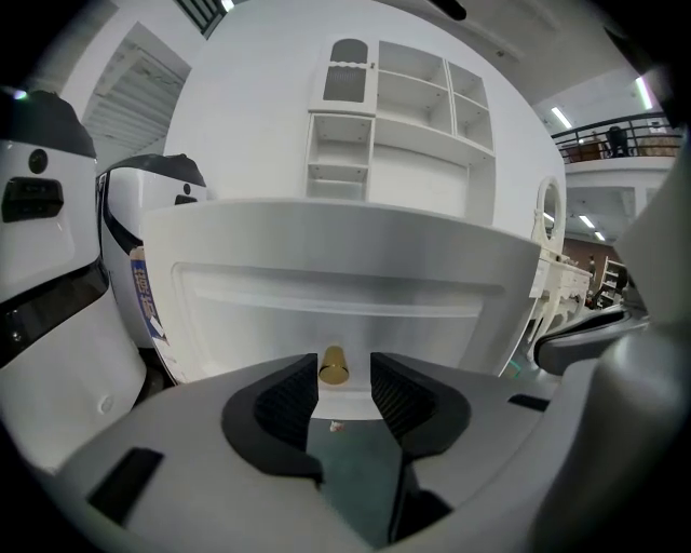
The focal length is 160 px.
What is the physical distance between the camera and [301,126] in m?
0.718

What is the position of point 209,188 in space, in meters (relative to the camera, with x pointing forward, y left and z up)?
(0.799, 0.872, 0.562)

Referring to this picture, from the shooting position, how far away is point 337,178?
0.780 m

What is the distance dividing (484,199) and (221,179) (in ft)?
5.139

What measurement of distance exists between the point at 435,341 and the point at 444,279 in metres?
0.055

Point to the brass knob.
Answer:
(333, 367)

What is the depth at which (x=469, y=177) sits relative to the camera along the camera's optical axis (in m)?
0.800

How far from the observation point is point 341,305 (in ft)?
0.373

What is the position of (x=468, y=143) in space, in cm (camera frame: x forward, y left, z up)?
(56.0, -61.0, 65.9)

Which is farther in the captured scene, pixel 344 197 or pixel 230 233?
pixel 344 197

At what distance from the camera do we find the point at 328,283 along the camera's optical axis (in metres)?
0.110

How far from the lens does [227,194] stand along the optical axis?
0.817 metres

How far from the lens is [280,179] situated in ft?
2.642

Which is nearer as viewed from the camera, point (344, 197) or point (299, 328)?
point (299, 328)

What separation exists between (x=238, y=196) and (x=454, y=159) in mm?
1318

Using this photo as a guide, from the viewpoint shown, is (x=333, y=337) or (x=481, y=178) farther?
(x=481, y=178)

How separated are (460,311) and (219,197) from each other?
1244mm

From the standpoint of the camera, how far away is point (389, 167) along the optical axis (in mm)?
817
